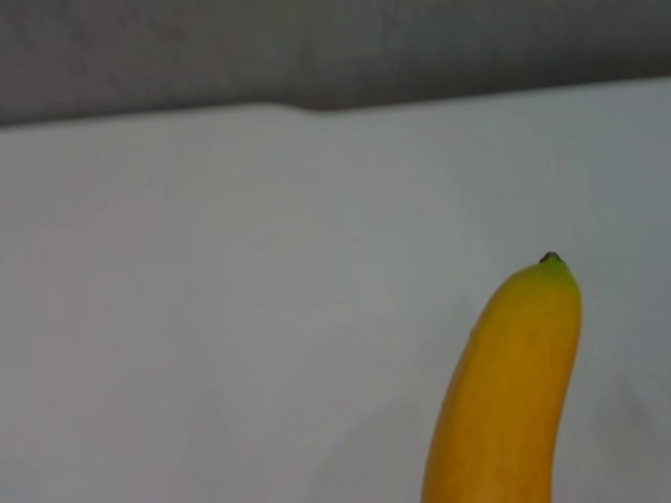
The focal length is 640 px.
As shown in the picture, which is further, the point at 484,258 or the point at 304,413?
the point at 484,258

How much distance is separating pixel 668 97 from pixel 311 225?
34.1 cm

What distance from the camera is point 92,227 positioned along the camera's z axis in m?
0.45

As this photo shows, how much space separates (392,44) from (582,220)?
8.09 inches

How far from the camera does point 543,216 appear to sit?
0.45 meters

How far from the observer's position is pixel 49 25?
464 mm

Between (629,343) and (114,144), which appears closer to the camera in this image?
(629,343)

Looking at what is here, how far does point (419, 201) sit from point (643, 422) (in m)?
0.21

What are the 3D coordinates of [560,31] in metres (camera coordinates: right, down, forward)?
(0.193, -0.185, 0.537)

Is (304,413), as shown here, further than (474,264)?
No

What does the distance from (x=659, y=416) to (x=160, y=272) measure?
0.973ft

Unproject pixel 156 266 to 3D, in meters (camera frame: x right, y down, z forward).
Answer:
(-0.112, 0.008, 0.417)

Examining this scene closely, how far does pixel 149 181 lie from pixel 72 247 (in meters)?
0.08

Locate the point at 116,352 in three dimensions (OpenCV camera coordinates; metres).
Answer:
(-0.121, 0.056, 0.366)

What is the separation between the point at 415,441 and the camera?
0.32m

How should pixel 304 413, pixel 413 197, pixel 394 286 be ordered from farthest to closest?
pixel 413 197 > pixel 394 286 > pixel 304 413

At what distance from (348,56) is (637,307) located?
290 millimetres

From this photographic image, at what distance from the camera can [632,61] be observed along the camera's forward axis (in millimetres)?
567

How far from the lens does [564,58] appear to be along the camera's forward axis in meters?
0.55

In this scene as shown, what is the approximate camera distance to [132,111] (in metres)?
0.52

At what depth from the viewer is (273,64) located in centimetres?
51.4

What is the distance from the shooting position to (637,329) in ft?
1.21

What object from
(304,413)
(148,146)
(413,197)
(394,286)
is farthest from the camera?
(148,146)
